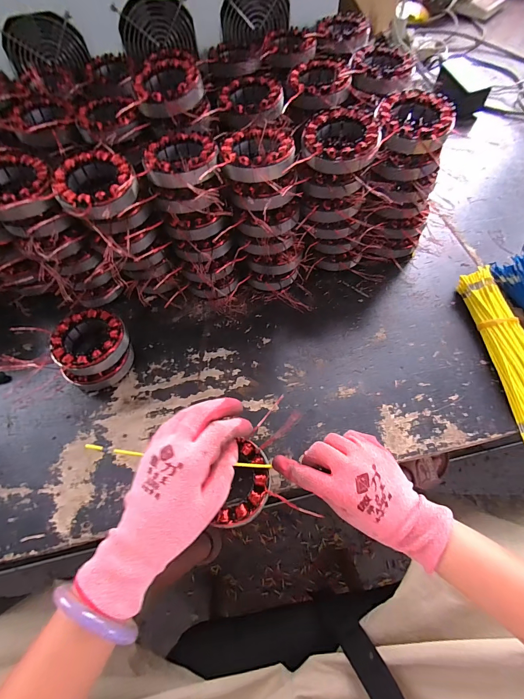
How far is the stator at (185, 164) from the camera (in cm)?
37.7
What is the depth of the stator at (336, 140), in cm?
37.4
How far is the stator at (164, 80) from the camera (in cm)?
41.2
